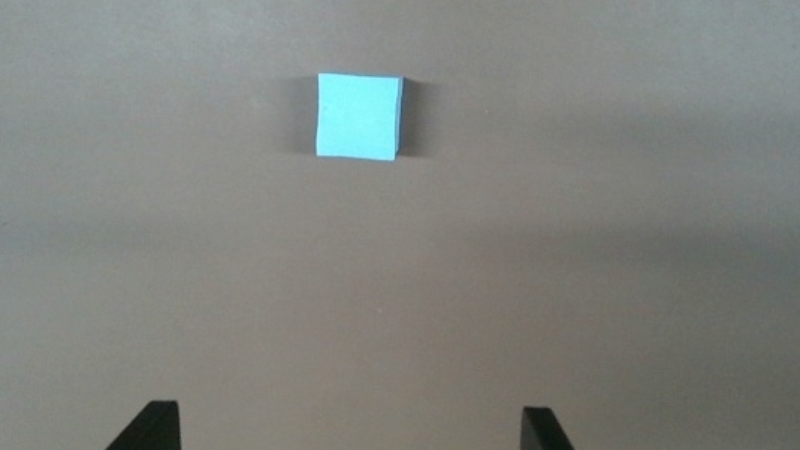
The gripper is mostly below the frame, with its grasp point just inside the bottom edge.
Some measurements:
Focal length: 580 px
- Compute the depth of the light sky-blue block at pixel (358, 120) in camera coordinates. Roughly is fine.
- about 17 inches
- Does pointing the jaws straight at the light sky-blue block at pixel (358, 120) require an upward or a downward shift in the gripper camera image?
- up
